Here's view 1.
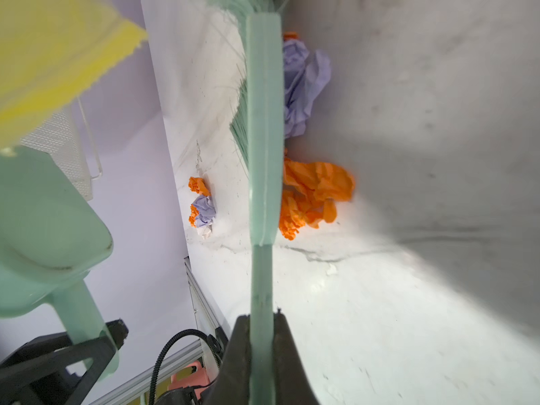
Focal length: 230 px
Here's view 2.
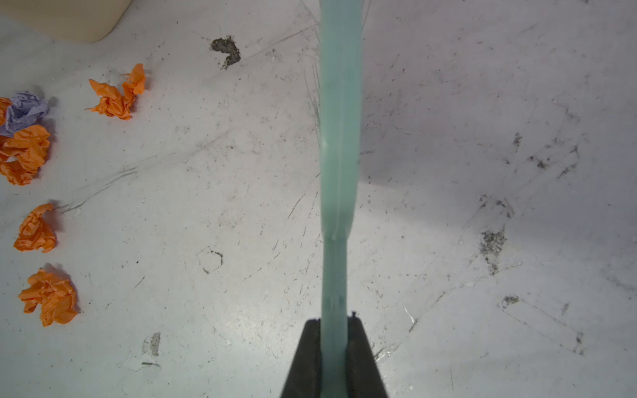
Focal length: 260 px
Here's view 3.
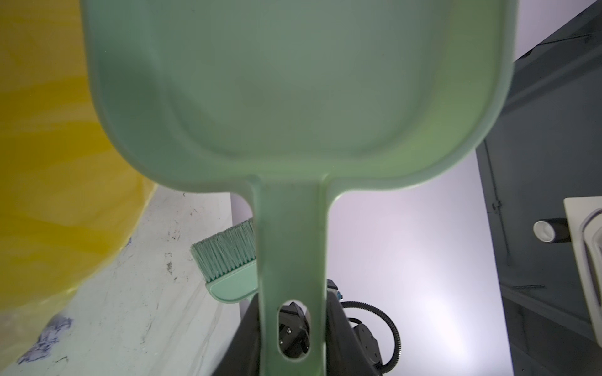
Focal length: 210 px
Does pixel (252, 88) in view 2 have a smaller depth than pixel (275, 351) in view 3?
No
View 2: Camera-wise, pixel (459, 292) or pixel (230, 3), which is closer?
pixel (459, 292)
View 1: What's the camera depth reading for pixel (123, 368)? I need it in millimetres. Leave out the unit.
587
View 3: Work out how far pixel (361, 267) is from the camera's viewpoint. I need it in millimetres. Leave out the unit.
821
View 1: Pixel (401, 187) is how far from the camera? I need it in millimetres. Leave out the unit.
92
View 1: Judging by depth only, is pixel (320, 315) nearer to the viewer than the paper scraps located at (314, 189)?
No
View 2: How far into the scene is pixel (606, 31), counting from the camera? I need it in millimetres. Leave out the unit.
158
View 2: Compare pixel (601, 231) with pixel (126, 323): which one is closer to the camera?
pixel (601, 231)
